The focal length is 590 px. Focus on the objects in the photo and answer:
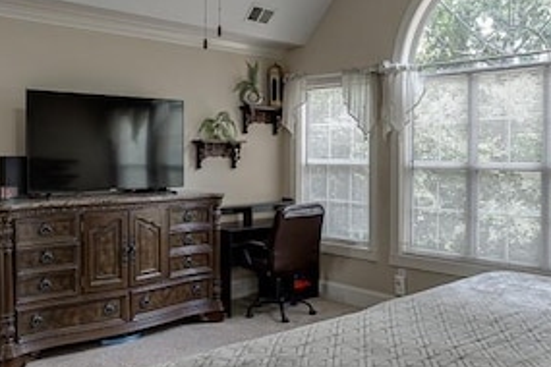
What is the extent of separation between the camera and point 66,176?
445cm

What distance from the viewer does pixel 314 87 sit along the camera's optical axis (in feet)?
19.2

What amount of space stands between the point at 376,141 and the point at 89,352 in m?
2.88

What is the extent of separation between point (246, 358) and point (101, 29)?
3694mm

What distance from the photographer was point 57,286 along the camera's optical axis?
420 cm

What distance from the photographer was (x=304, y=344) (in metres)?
2.11

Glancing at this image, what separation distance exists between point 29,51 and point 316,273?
305cm

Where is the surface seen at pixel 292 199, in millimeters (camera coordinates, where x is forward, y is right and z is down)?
(6144, 184, 159)

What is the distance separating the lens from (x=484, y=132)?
461cm

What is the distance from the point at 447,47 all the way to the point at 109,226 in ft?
9.92

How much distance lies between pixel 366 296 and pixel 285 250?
3.17 ft

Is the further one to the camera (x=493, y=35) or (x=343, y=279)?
(x=343, y=279)

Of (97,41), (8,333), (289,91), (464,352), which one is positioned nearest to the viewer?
(464,352)

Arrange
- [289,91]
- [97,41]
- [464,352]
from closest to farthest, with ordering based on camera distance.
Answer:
1. [464,352]
2. [97,41]
3. [289,91]

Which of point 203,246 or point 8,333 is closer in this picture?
point 8,333

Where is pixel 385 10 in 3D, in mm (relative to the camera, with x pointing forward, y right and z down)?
(5128, 969, -1523)

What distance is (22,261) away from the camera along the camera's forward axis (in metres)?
4.04

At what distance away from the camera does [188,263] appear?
4.94m

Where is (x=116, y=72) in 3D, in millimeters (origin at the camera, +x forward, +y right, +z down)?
(5001, -1330, -943)

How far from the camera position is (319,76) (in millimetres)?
5703

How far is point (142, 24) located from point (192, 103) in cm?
85

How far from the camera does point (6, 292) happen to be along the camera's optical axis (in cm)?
397
